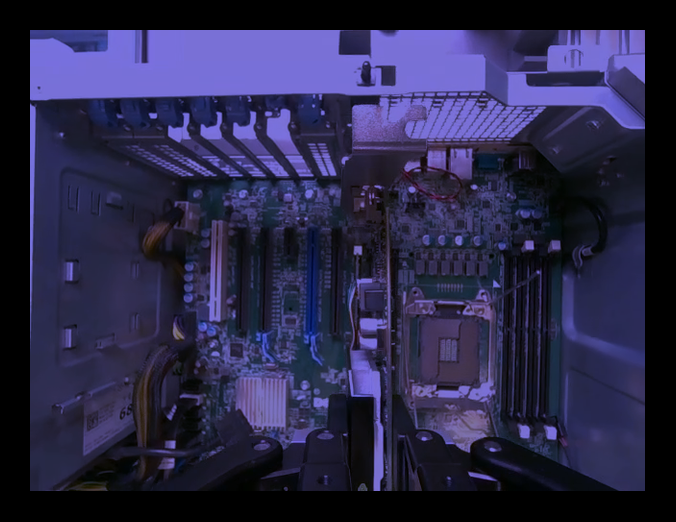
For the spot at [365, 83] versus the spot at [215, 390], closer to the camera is the spot at [365, 83].
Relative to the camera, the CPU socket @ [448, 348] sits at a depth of 31.6 centimetres.
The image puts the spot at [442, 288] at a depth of 31.8 centimetres.
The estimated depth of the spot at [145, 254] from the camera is 27.7 centimetres.
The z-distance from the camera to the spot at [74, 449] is 22.4 centimetres.
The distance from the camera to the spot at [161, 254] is 29.7 centimetres.
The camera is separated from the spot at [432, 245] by 31.9 centimetres.
